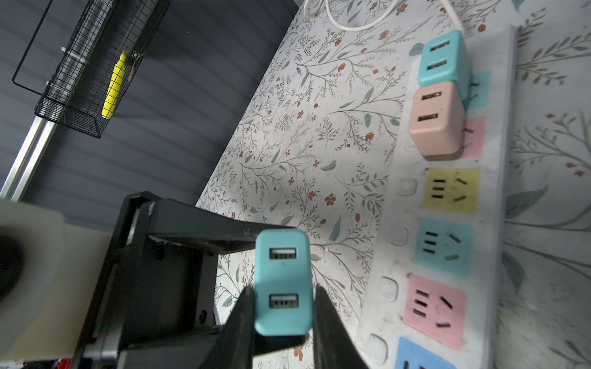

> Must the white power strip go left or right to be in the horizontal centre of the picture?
Left
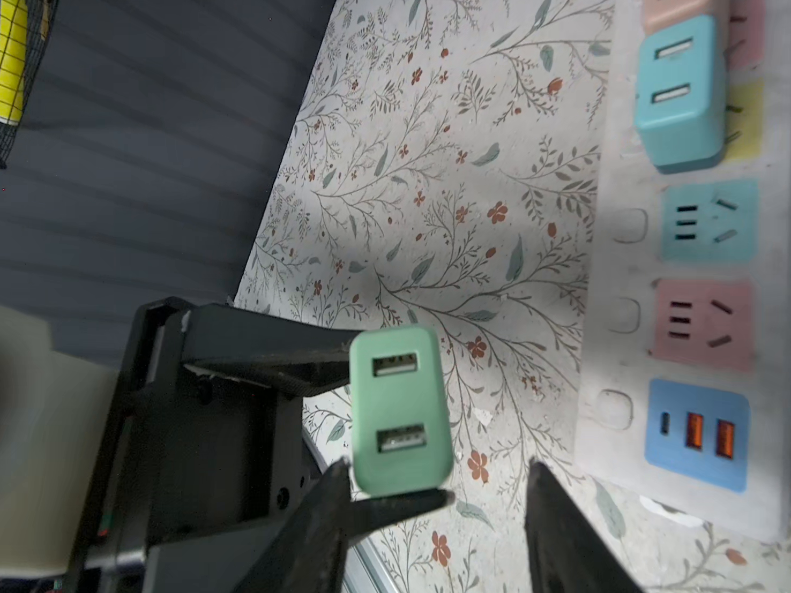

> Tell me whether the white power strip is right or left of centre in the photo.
Right
